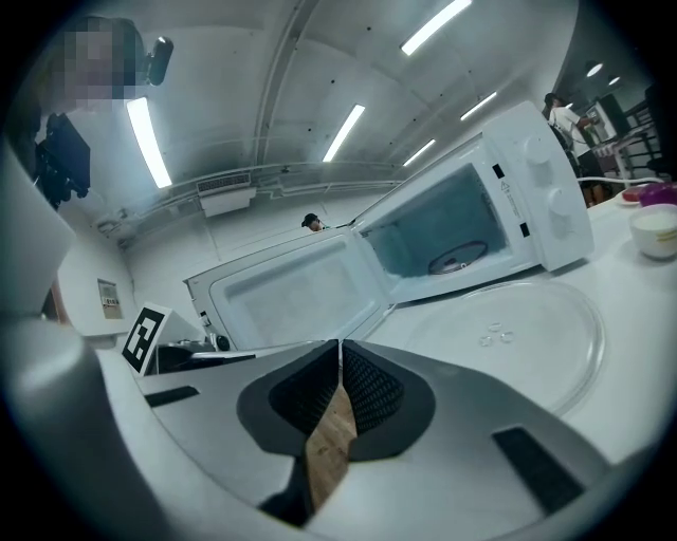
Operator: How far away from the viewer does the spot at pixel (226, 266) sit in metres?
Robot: Its depth is about 0.216 m.
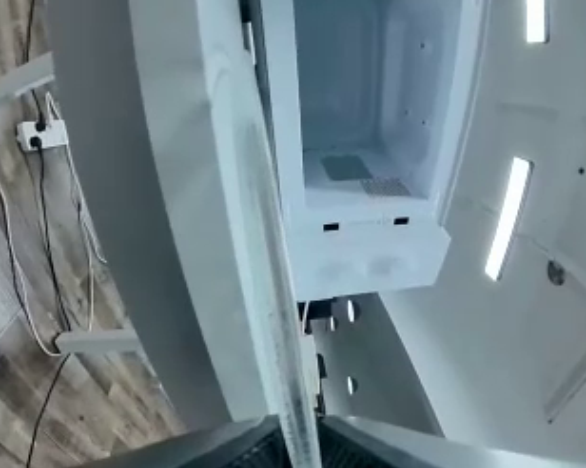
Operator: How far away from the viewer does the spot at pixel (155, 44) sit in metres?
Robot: Its depth is about 0.076 m.
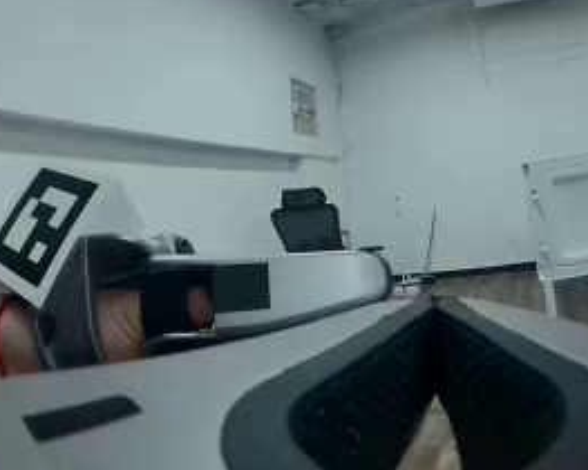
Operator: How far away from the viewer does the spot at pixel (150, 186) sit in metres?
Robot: Its depth is about 2.121 m.
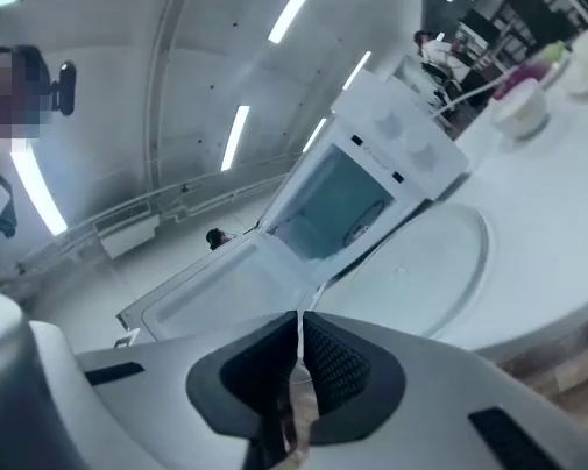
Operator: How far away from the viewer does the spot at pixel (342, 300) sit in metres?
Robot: Its depth is about 0.317 m.
